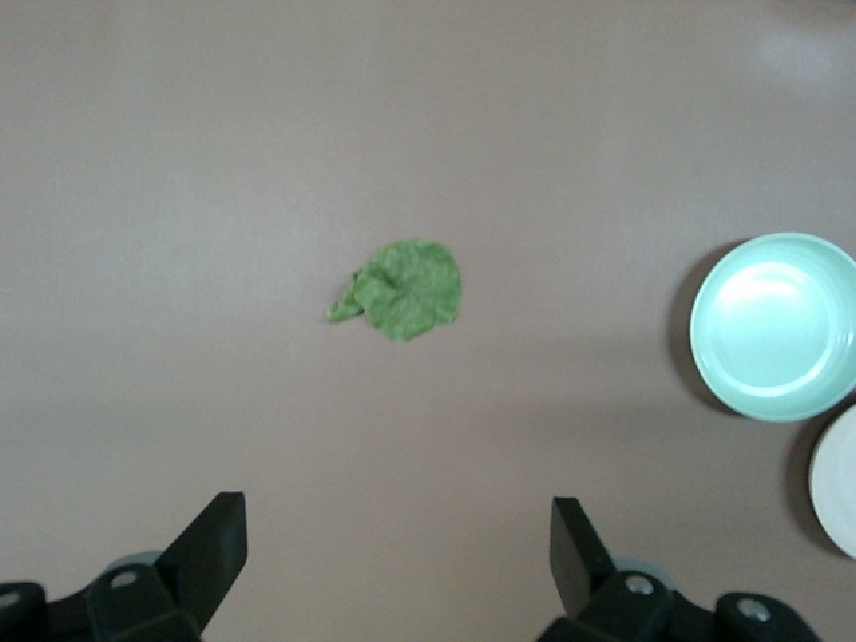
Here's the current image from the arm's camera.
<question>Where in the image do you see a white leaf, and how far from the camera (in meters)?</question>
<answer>I don't see any white leaf in this image.</answer>
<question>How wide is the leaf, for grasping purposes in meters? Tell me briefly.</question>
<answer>0.118 metres</answer>
